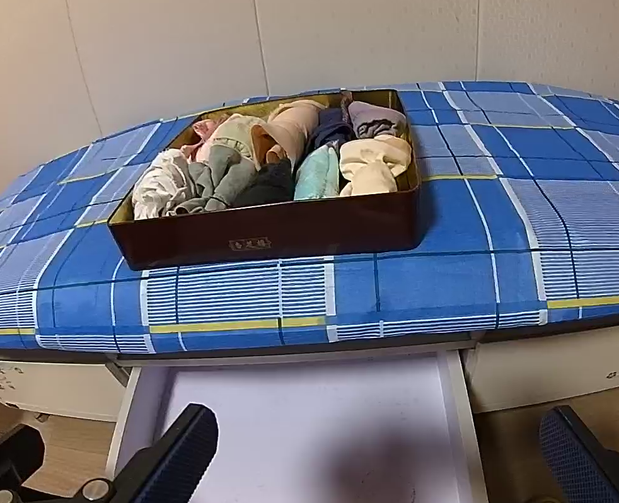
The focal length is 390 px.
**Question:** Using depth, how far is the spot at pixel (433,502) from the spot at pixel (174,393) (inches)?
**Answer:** approximately 17.3 inches

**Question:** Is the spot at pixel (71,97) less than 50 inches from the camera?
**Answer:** yes

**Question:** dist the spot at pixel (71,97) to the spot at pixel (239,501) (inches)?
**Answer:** approximately 29.8 inches

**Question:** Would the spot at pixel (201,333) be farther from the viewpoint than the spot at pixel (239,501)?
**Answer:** no

